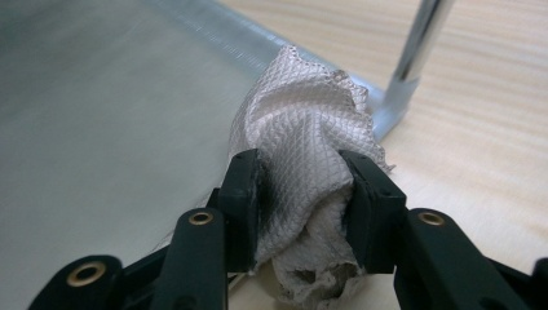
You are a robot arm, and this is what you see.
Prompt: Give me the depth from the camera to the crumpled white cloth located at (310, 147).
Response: 8.7 centimetres from the camera.

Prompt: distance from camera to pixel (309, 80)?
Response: Depth: 10.4 centimetres.

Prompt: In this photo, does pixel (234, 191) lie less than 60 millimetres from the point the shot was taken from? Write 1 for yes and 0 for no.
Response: 0

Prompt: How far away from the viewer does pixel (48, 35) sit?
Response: Depth: 20.2 centimetres.

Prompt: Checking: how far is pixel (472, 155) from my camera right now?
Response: The camera is 12.9 centimetres from pixel (472, 155).

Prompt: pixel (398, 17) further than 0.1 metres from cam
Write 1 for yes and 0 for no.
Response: 1

